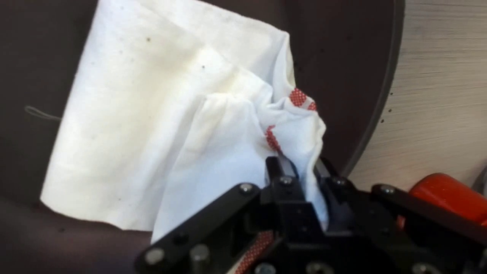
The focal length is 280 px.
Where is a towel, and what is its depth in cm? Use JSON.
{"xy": [188, 107], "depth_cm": 18.2}
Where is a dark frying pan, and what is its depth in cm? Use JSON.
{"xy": [345, 31], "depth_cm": 19.3}
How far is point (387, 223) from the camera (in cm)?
9.4
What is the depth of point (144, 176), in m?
0.191
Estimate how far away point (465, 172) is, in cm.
40.1
